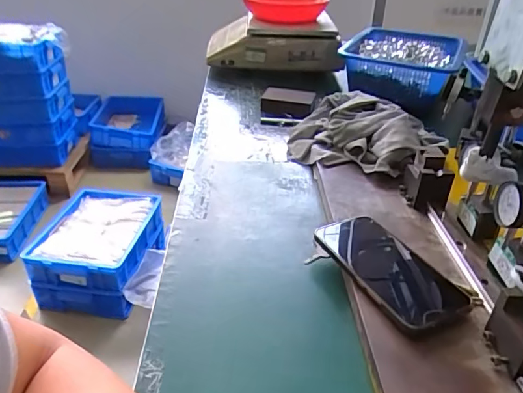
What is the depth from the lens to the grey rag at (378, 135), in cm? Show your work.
Edge pixels: (294, 126), (448, 147)
Real span parallel to the image plane ≈ 24.2 cm
Apparent span = √((448 − 294)² + (147 − 126)²) = 155 px
Focal length ≈ 450 px
Depth = focal length × real span / apparent span = 450 × 24.2 / 155 = 70.3 cm
